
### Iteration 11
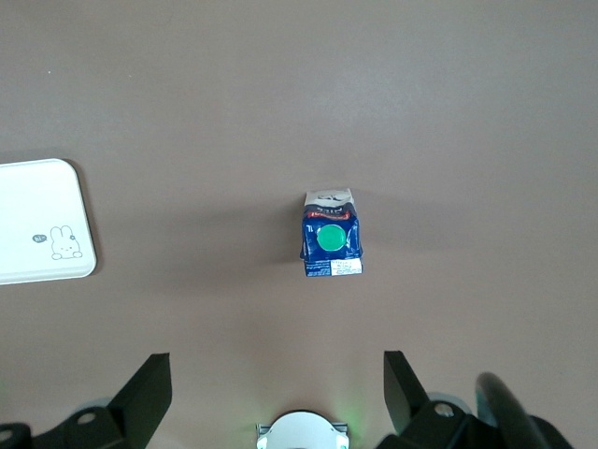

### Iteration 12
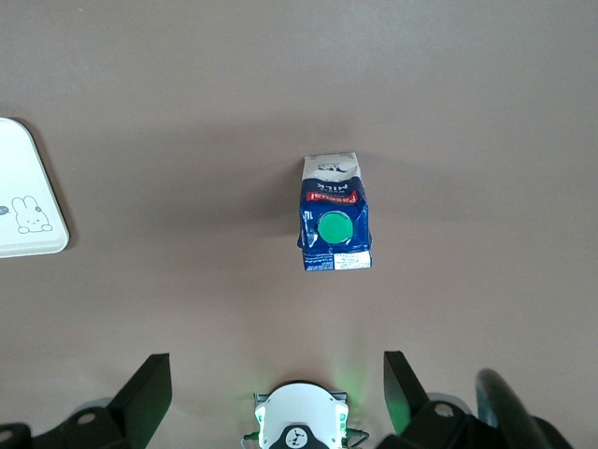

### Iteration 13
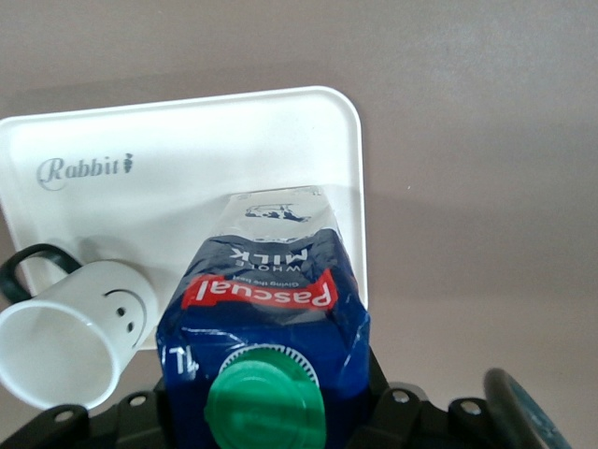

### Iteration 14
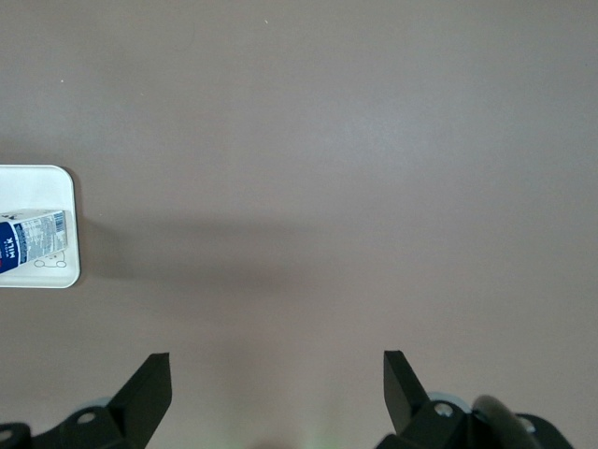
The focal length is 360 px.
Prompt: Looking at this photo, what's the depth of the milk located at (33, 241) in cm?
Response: 55.9 cm

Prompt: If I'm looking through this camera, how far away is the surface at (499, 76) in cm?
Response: 57.6 cm

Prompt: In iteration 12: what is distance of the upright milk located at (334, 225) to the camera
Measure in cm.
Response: 36.6 cm

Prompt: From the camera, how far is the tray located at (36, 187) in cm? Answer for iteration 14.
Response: 63.1 cm

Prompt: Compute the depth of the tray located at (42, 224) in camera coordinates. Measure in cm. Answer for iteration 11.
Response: 66.1 cm

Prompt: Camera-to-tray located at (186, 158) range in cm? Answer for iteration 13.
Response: 29.7 cm

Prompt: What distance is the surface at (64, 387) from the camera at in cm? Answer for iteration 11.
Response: 74.8 cm

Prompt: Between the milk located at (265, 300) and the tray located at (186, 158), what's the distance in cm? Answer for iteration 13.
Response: 20.6 cm

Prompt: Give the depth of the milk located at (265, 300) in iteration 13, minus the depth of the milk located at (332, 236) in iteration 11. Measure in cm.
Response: -31.7 cm

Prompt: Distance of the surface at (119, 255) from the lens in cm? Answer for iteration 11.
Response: 67.5 cm

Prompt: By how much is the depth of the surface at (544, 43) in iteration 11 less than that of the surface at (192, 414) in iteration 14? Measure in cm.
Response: 13.0 cm

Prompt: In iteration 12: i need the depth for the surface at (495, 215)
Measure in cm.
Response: 56.8 cm

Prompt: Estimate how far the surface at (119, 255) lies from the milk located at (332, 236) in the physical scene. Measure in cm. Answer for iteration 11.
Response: 44.6 cm

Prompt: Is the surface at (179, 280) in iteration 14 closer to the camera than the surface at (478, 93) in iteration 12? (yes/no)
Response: no

